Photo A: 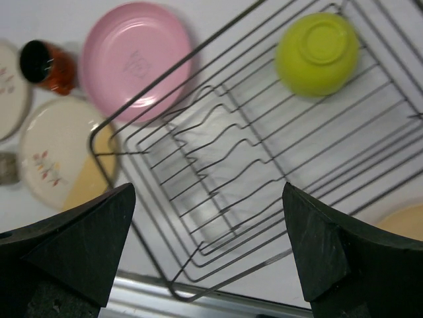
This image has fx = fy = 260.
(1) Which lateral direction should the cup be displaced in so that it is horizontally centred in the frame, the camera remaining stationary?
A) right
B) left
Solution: A
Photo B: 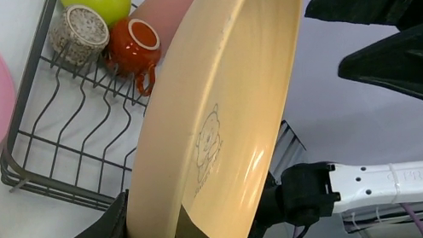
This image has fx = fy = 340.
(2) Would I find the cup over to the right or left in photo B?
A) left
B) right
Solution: A
